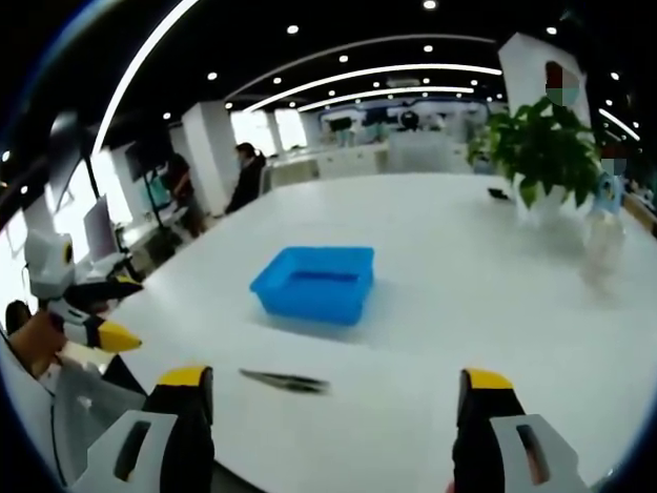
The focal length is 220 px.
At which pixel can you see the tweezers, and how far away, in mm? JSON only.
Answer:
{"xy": [287, 383], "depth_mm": 224}

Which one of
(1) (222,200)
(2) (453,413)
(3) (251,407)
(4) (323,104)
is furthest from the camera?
(4) (323,104)

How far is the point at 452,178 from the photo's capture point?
0.834 meters

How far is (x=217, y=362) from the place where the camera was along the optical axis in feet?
0.866

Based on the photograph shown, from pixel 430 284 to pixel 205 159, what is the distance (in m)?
4.079

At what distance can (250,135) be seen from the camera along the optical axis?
4.703 m

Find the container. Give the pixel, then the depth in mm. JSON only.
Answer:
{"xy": [305, 306], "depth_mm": 299}

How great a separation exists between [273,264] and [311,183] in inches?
34.81

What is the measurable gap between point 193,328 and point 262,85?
4770 mm

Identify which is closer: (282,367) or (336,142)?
(282,367)

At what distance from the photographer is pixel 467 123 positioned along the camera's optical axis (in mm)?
2294

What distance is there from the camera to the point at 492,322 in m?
0.225

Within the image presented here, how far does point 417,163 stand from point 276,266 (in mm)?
1458

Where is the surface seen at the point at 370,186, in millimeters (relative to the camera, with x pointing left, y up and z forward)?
(-173, 250, 892)

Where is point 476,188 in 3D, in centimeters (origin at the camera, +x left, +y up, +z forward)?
(-54.8, 22.7, 68.0)

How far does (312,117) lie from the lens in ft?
17.306

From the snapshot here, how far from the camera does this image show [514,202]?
1.733 feet

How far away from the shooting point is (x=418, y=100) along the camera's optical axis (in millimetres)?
4020

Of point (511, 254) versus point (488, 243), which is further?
point (488, 243)
